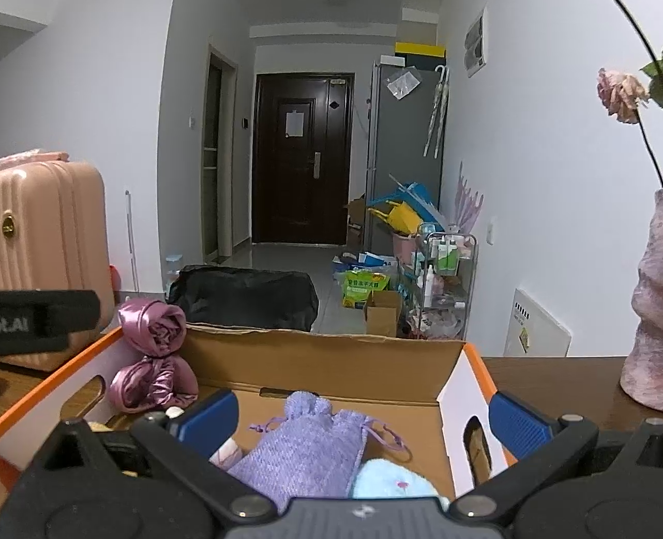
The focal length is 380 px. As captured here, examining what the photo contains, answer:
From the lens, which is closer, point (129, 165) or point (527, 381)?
point (527, 381)

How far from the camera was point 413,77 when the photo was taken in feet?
8.224

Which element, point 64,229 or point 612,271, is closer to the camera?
point 64,229

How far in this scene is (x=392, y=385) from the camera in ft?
1.093

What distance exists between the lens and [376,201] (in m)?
2.631

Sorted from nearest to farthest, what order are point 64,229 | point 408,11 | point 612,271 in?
point 64,229 → point 612,271 → point 408,11

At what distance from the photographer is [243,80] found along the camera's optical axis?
3.883 meters

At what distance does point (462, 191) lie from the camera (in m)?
2.106

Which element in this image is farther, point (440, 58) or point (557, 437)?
point (440, 58)

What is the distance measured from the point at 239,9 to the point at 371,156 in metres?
2.386

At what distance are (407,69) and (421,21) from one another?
935 millimetres

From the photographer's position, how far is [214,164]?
12.045 feet

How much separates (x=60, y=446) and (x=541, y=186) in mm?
1317

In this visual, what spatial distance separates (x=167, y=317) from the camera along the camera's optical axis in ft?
1.047

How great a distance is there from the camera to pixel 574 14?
76.6 cm

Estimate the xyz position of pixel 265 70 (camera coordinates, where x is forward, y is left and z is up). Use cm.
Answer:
(410.7, 81.8, 236.9)

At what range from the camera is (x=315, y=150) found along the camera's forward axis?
437.3 centimetres

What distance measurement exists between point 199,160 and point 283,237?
1784 millimetres

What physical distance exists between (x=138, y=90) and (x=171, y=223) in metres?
1.023

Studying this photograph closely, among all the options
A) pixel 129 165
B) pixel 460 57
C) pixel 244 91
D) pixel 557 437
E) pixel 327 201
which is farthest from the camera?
pixel 327 201

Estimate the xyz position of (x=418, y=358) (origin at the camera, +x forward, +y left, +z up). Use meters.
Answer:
(0.324, -0.076, -0.077)

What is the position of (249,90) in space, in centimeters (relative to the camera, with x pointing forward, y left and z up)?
(409.2, 98.3, 209.7)

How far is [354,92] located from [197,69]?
2.006 metres
